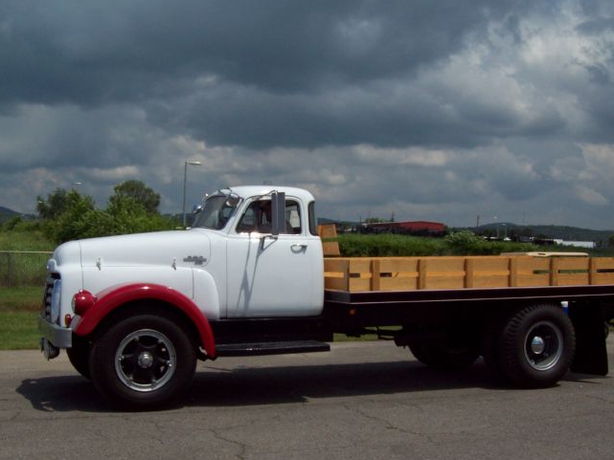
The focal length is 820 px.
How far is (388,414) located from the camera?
8.87m

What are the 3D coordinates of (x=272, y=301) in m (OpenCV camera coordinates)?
(-0.36, 0.74, 8.46)

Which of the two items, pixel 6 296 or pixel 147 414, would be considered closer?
pixel 6 296

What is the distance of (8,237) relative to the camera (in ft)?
10.3

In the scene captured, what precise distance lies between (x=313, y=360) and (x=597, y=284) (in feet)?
15.5

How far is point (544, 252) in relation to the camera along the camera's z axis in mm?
5649

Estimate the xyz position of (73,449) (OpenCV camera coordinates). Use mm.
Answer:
(-1997, 1875, 6916)

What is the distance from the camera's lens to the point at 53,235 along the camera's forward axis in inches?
120

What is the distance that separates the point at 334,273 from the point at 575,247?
3.71 meters

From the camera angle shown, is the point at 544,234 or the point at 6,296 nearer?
the point at 6,296

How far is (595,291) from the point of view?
1048 cm

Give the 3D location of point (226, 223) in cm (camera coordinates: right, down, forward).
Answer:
(-84, -7, 847)

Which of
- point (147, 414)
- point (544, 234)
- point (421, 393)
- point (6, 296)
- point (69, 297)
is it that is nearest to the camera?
point (6, 296)

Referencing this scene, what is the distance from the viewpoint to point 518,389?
34.5 ft

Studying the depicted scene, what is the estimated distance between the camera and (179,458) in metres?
6.72

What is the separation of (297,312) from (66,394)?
3008 mm

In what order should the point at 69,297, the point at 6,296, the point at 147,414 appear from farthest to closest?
the point at 147,414 → the point at 69,297 → the point at 6,296

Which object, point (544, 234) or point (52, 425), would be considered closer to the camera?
point (544, 234)

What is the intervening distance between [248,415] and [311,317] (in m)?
1.24

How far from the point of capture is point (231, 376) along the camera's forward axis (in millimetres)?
11323

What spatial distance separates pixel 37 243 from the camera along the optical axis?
123 inches

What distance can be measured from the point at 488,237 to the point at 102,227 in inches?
111

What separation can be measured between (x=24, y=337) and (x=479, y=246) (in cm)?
438
